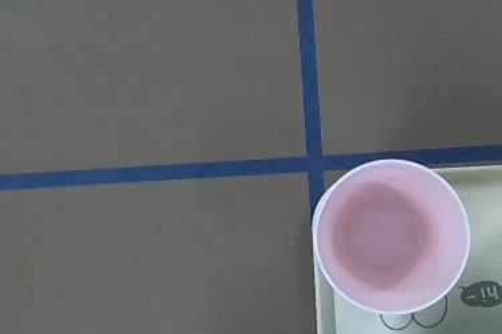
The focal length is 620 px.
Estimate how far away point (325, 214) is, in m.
0.323
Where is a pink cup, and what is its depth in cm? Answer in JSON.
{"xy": [392, 232], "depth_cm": 38.3}
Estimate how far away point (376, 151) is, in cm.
39.2
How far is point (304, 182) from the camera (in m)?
0.390
